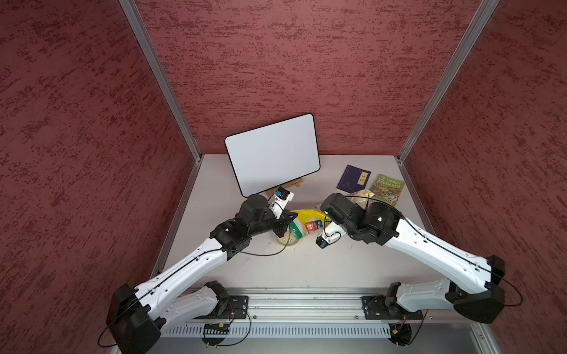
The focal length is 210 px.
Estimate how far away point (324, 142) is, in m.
1.198
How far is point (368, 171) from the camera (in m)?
1.158
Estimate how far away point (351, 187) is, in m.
1.086
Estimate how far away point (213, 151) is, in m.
1.261
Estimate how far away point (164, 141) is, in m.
0.945
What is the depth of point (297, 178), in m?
1.067
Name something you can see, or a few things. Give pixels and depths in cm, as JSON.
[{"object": "aluminium frame rail", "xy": [267, 299], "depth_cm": 77.9}]
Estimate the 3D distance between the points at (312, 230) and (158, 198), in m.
0.663
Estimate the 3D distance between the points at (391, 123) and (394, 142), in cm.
14.1
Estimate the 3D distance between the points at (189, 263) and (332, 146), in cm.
95.4
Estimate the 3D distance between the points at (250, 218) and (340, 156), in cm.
82.5
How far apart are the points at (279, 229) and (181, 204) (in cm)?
67.0
